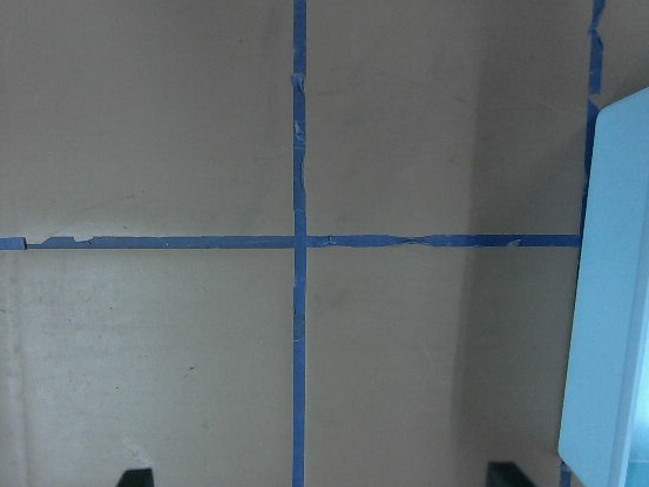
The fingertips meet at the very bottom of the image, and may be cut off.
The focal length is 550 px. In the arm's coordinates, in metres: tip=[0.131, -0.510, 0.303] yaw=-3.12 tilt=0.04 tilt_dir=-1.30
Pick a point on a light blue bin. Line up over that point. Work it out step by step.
Light blue bin: at (606, 407)
Spot straight below the gripper: (295, 323)
Offset right in the picture ≈ 0.226 m
Offset up in the picture ≈ -0.057 m
Picture right, in the arm's axes = (cos(yaw), sin(yaw)) = (cos(-3.12), sin(-3.12)) = (-1.000, -0.022)
Picture up, in the arm's axes = (-sin(yaw), cos(yaw)) = (0.022, -1.000)
Move = offset right · picture right + offset up · picture up = 0.226 · (-1.000, -0.022) + (-0.057) · (0.022, -1.000) = (-0.227, 0.052) m
Goal = tip + move = (0.131, -0.510) + (-0.227, 0.052) = (-0.096, -0.458) m
Distance to move = √((-0.227)² + 0.052²) = 0.233 m
Lined up already (within 0.02 m)? 0.233 ≥ 0.02, so no
